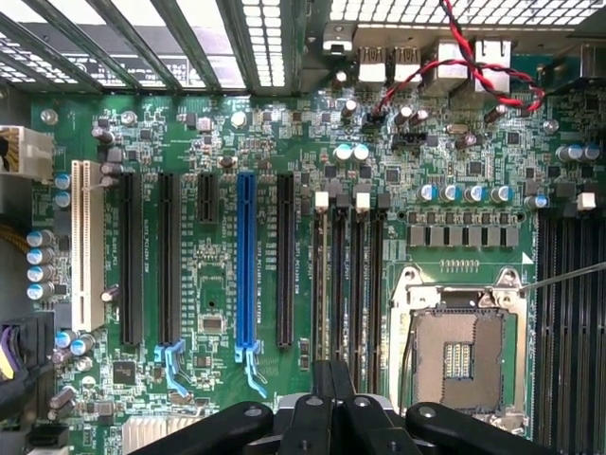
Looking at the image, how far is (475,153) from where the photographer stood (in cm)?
20.4

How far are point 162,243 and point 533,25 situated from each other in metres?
0.207

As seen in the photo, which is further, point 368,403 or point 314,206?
point 314,206

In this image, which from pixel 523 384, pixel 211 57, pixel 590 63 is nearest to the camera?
pixel 211 57

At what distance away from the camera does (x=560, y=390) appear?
0.677 ft

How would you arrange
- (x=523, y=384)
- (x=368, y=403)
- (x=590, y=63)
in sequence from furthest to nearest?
(x=523, y=384)
(x=590, y=63)
(x=368, y=403)

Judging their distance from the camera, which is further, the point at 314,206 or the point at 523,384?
the point at 523,384

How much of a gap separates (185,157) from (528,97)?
0.192 m

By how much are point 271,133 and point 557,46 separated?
0.149 m

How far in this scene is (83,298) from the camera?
187 millimetres

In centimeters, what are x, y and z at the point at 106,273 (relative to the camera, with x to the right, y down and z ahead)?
(-10.5, 2.2, 19.9)

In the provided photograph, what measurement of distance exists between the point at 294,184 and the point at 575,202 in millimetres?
151

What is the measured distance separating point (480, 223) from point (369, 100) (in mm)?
91

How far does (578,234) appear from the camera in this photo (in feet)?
0.667

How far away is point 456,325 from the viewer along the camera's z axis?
0.204 meters

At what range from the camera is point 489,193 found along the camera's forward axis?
0.671 ft

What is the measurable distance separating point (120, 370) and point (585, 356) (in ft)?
0.844

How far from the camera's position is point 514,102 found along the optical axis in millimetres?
106

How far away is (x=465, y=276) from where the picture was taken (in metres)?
0.205

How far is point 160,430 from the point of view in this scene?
19.7cm

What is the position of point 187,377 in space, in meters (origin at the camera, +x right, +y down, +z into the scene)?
(-0.063, 0.080, 0.203)

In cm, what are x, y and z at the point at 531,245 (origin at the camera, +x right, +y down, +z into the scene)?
(12.8, 0.8, 20.6)
